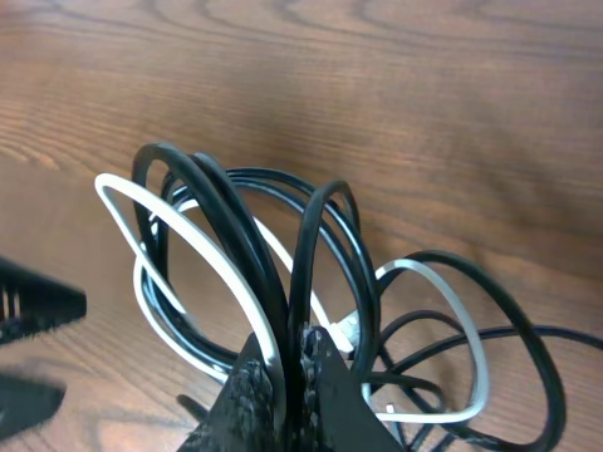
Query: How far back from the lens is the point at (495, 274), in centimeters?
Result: 30.2 cm
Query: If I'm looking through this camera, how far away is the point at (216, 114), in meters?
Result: 0.427 m
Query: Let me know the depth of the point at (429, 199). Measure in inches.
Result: 13.2 in
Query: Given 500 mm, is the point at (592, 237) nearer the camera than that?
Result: Yes
